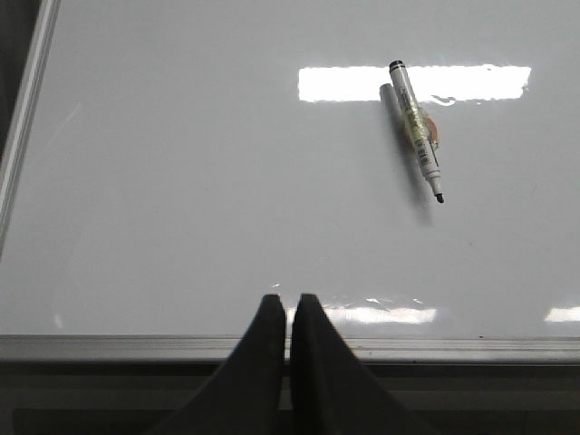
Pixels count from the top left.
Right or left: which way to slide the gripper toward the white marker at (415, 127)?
Right!
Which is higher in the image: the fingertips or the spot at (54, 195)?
The spot at (54, 195).
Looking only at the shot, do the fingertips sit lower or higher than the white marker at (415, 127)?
Lower.
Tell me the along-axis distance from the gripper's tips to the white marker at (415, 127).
Approximately 0.283m.
